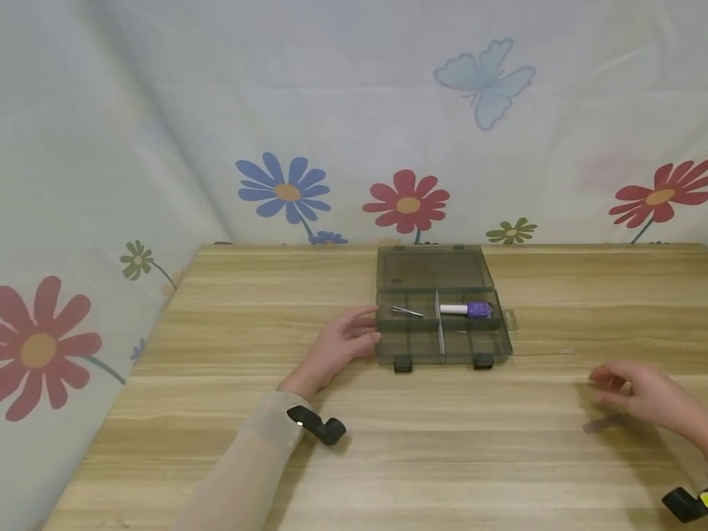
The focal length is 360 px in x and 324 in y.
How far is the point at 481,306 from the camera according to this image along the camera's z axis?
57.2 cm

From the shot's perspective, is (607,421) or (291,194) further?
(291,194)

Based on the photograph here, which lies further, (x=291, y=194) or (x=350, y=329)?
(x=291, y=194)

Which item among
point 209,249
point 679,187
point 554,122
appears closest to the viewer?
point 554,122

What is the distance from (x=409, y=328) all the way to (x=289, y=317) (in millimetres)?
200

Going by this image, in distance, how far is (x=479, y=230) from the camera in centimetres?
67.3

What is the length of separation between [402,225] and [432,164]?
151mm

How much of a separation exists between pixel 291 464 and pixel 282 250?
43.5 cm

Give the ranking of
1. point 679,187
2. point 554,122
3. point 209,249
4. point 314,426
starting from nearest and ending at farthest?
1. point 314,426
2. point 554,122
3. point 679,187
4. point 209,249

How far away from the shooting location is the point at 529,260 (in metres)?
0.663

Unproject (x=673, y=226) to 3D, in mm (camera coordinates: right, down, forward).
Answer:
(603, -81, 620)

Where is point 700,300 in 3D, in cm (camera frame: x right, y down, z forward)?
(59.5, 6.6, 55.8)

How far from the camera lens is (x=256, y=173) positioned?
609 mm

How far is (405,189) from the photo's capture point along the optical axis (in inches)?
23.77

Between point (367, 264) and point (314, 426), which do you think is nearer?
point (314, 426)

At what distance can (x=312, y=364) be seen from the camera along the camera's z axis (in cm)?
48.0

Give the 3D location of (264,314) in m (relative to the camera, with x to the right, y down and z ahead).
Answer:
(-0.148, 0.090, 0.625)

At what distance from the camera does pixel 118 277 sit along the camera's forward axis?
23.08 inches

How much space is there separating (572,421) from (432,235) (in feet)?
1.348

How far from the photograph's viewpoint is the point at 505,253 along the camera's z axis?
2.220 ft

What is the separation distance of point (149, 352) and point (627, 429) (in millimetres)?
693

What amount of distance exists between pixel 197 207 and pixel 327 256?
0.247m

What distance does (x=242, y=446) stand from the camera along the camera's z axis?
402mm
